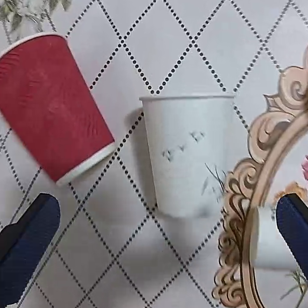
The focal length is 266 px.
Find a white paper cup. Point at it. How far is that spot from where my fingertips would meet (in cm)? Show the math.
Where the fingertips would meet: pixel (165, 186), depth: about 13.1 cm
White paper cup: pixel (186, 152), depth: about 18.6 cm
Ahead = object depth - fingertip depth = 18.6 - 13.1 = 5.5 cm
Right of the fingertips: about 1.5 cm
Down from the fingertips: about -1.0 cm
Total distance = sqrt(ahead^2 + right^2 + down^2) = sqrt(5.5^2 + 1.5^2 + (-1.0)^2) = 5.8 cm
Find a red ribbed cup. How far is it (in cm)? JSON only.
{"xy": [48, 105], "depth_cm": 19.2}
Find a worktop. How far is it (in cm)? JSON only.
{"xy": [191, 5], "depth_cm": 25.7}
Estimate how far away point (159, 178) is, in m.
0.200
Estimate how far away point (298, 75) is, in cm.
24.0
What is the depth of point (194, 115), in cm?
18.3
